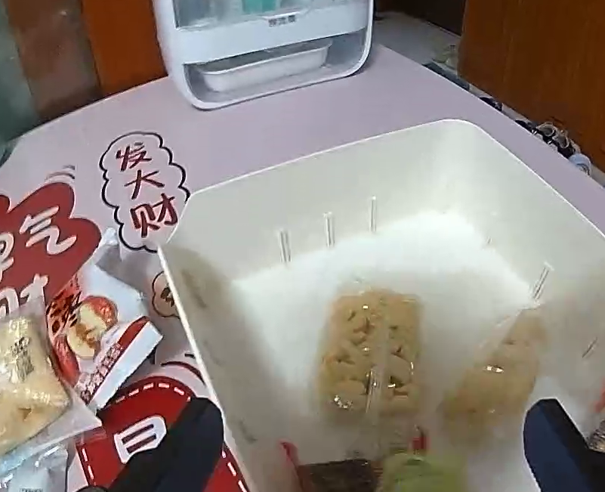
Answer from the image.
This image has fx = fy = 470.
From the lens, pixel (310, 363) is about 30 centimeters away.
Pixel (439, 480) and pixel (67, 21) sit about 69 centimeters from each other.
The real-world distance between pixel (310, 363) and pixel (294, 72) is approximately 39 centimeters.
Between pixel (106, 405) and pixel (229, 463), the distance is 10 centimeters.
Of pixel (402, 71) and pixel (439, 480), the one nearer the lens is pixel (439, 480).
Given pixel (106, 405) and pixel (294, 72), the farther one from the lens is pixel (294, 72).
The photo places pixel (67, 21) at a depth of 55 centimeters.
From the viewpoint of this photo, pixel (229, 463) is 25 centimeters away.
